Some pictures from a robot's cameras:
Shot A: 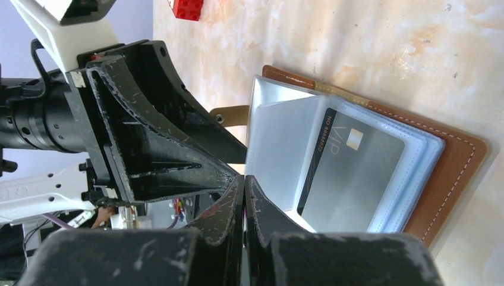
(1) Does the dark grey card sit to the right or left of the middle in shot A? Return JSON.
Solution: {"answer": "right"}
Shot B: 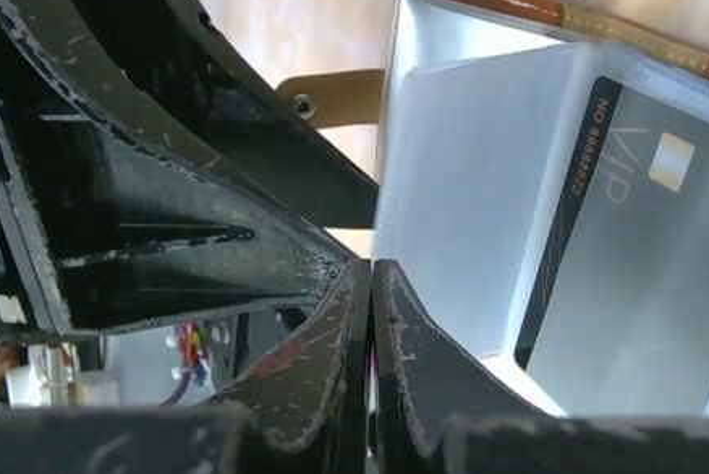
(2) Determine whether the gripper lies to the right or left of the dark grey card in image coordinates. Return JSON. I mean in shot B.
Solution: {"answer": "left"}
